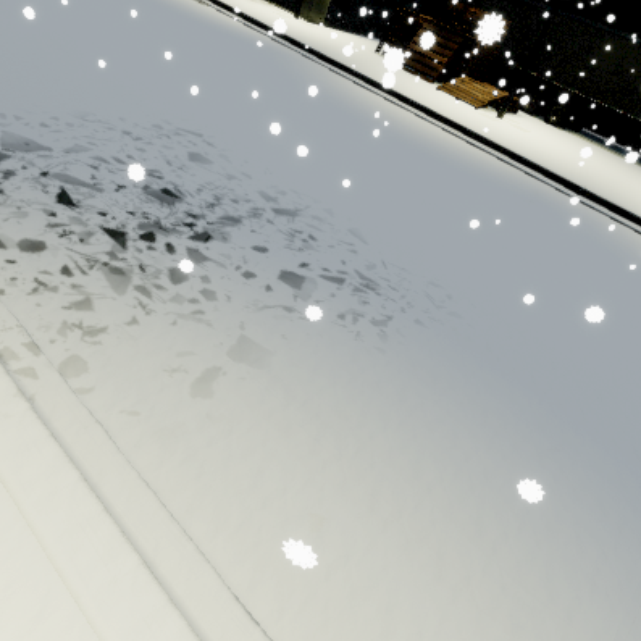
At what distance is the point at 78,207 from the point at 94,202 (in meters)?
0.26

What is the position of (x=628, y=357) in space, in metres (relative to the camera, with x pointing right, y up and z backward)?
(4.32, -0.58, -7.58)

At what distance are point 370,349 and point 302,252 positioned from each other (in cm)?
196

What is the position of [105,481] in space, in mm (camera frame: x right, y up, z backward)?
(-1369, -1032, -3092)

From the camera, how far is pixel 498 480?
4478mm

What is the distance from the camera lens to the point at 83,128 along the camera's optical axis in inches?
311

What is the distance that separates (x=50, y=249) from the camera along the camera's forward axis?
5.10 metres

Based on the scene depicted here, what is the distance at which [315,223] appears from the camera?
7.81 m

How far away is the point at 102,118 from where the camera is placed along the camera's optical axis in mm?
8481

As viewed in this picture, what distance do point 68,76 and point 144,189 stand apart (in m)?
4.40

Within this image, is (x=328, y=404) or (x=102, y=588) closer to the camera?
(x=102, y=588)

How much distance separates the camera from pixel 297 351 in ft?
16.6

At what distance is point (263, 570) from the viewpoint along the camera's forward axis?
9.98 feet

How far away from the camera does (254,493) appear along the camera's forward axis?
3.51 m

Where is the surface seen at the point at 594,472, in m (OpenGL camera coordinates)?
(2.66, -1.51, -5.06)

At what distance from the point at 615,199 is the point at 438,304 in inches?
430

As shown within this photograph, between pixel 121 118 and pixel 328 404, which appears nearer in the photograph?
pixel 328 404

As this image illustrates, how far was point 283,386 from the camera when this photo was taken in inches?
180

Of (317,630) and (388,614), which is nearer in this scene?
(317,630)

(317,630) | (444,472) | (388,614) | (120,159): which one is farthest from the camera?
(120,159)

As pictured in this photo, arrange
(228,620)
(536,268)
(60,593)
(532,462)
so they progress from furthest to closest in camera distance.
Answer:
1. (536,268)
2. (532,462)
3. (228,620)
4. (60,593)

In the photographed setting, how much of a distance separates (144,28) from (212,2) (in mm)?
9024

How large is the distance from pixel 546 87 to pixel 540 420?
23.2 m
